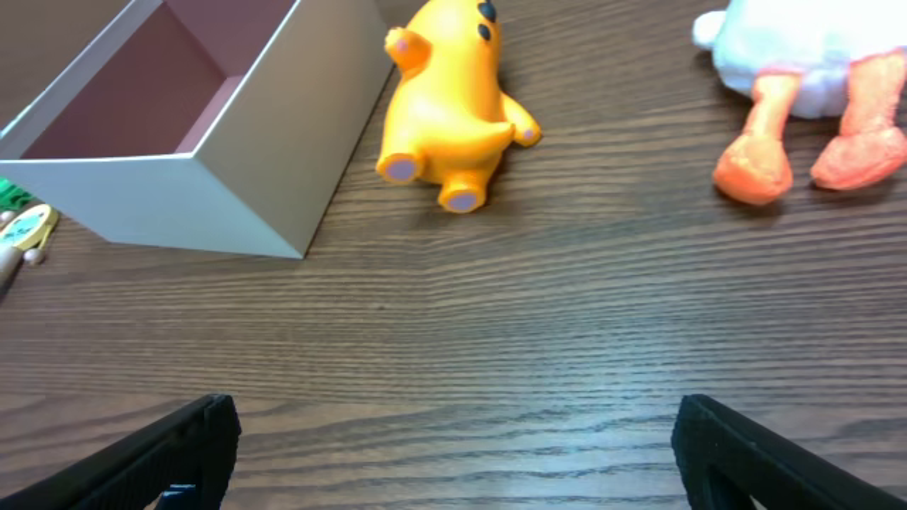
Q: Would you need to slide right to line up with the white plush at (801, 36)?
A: Yes.
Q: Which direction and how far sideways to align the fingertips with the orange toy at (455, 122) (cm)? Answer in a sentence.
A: The lateral offset of the orange toy at (455, 122) from the gripper fingertips is 0.2 cm right.
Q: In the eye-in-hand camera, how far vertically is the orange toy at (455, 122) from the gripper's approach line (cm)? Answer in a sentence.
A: From the hand camera's perspective, the orange toy at (455, 122) is offset from the gripper centerline by 3.7 cm up.
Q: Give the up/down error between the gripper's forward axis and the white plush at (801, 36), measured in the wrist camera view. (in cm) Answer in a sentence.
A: The TCP, moving up or down in the tool frame to center on the white plush at (801, 36), needs to go 7.5 cm up.
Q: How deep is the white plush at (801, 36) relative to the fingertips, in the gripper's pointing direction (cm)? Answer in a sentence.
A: Projected onto the approach axis, the distance from the fingertips to the white plush at (801, 36) comes to 14.1 cm.
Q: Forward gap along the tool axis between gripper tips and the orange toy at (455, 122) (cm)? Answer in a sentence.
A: The gripper's remaining advance to be level with the orange toy at (455, 122) is 15.4 cm.
